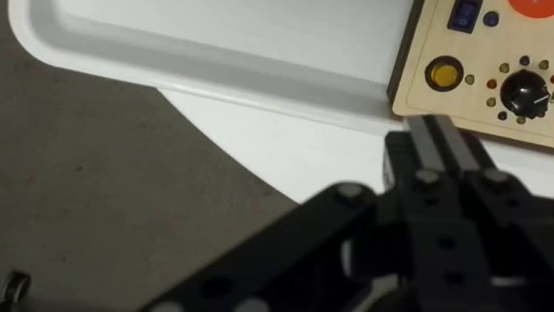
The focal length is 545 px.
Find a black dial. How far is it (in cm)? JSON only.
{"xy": [525, 94], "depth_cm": 32.9}
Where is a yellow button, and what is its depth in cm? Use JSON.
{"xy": [445, 74], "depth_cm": 33.1}
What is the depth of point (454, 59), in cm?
32.7
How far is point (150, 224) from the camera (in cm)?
126.8
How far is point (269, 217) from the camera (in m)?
1.292
